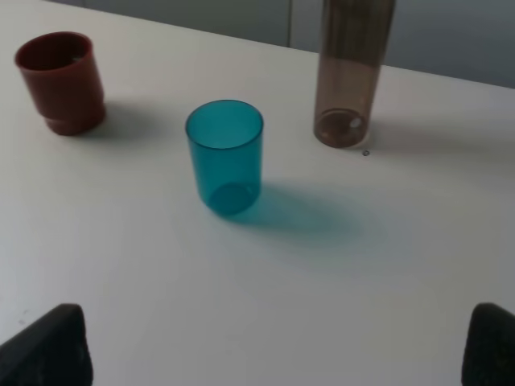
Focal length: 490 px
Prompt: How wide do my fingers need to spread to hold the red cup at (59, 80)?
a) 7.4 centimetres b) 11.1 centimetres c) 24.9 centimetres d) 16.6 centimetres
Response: a)

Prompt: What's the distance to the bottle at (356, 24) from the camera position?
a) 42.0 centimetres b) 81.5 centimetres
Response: a)

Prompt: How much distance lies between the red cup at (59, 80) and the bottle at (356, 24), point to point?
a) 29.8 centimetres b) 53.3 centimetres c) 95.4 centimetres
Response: a)

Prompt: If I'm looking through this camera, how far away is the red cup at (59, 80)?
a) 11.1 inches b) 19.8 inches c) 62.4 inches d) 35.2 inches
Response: b)

